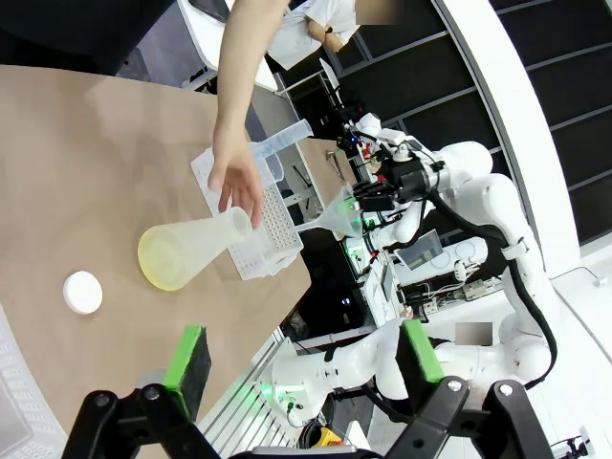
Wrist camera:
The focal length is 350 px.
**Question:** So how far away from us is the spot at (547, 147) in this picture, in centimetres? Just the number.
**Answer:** 358

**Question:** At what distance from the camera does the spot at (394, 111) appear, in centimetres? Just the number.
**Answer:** 431

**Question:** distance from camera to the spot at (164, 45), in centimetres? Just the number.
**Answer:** 228

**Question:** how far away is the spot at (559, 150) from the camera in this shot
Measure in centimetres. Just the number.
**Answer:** 353

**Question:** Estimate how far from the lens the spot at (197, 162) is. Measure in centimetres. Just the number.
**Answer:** 66

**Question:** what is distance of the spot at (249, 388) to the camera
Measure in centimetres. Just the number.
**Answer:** 80

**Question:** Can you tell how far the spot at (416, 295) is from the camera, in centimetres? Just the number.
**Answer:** 419

